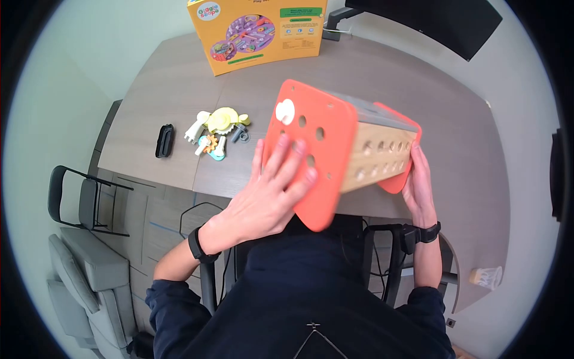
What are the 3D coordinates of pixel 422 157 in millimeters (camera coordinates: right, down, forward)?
(268, -35, 281)

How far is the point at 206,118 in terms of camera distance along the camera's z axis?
47.7 cm

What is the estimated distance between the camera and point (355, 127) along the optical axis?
164 millimetres

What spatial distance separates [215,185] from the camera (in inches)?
18.64

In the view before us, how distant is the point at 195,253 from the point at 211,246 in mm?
34

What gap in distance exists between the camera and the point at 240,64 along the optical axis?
0.548m

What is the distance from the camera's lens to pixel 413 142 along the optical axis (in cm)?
28.2

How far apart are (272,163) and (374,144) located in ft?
0.448

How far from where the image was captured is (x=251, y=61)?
54.7 centimetres

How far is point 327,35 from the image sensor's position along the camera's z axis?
626mm

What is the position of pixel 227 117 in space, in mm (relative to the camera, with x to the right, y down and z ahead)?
(-156, -161, 475)

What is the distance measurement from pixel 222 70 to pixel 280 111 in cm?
47.0

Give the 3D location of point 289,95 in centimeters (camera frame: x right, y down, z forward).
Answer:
(0.7, -10.8, 23.4)

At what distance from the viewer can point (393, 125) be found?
0.227 metres

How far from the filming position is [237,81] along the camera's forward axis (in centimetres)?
55.6

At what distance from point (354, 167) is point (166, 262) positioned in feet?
1.167

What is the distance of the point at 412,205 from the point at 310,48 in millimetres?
591
